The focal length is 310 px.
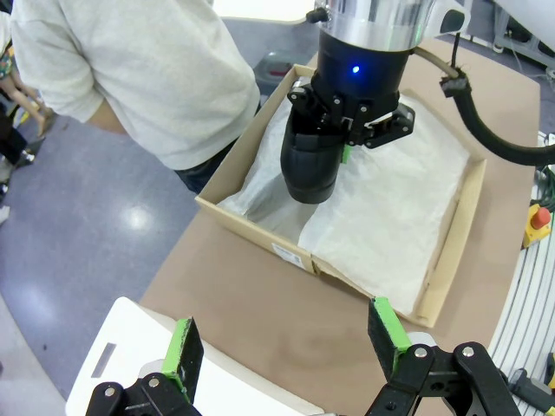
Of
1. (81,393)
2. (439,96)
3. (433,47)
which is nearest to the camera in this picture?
(81,393)

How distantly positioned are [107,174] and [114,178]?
0.095 meters

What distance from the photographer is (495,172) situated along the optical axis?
53.1 cm

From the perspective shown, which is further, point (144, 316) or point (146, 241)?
point (146, 241)

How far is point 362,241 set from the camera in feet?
1.448

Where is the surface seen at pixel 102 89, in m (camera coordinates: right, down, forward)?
(-0.357, -0.251, 0.538)

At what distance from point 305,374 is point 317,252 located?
212mm

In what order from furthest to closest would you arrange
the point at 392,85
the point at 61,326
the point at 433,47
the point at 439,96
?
the point at 61,326 > the point at 433,47 > the point at 439,96 > the point at 392,85

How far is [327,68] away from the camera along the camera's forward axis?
0.229m

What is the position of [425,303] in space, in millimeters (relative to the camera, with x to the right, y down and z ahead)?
(239, 147, 460)

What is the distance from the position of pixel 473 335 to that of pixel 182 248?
558 millimetres

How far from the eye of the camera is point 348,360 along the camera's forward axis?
1.505 feet

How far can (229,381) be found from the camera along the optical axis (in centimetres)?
34.7

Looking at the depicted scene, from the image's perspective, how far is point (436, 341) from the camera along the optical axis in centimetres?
44.0

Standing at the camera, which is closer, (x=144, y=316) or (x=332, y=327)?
(x=144, y=316)

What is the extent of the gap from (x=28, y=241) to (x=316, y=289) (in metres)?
2.569

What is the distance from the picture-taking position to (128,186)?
1.939m

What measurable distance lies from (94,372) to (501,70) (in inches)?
44.37

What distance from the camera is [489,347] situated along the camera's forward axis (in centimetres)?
50.4

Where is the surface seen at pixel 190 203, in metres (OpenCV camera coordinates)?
(-0.511, -0.058, 1.784)

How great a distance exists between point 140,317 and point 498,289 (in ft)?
1.917

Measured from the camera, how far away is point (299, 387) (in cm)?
45.6

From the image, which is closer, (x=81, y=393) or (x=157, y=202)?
(x=81, y=393)
